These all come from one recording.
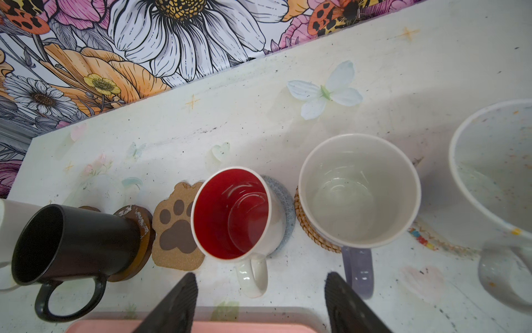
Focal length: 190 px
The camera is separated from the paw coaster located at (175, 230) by 280 mm.
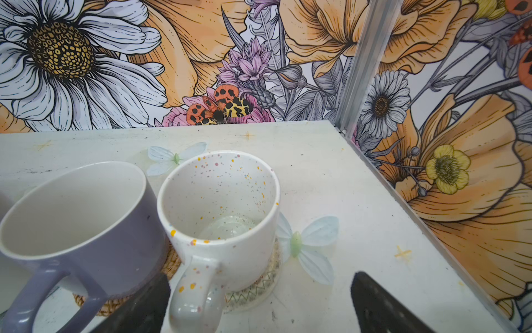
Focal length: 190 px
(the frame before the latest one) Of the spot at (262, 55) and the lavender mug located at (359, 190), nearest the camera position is the lavender mug located at (359, 190).
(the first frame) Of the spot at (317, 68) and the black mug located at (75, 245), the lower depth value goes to the black mug located at (75, 245).
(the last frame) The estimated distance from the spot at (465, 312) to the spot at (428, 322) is 41 mm.
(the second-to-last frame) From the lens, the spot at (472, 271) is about 177 mm away.
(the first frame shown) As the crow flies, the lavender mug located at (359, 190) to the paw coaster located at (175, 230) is 259 mm.
